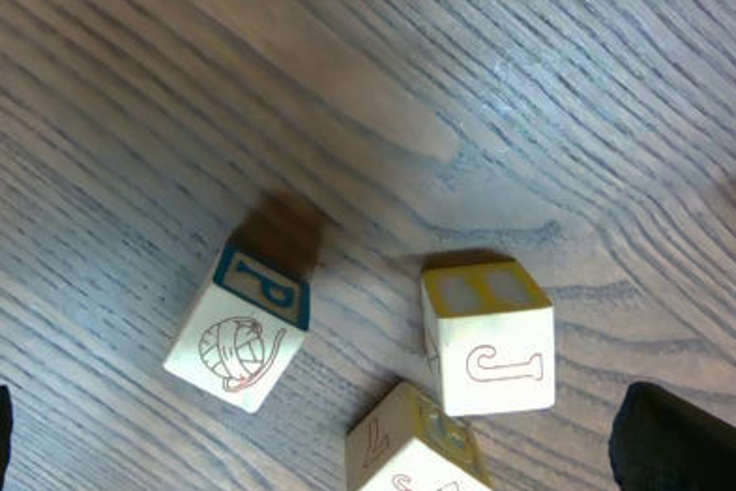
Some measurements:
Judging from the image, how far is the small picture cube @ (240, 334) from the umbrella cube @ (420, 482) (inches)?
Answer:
Somewhere around 2.7 in.
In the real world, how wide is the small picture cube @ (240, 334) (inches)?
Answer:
I'd estimate 1.2 in.
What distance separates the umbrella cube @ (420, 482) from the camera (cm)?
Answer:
It's about 17.4 cm away.
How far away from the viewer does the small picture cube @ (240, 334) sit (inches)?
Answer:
Roughly 6.4 in.
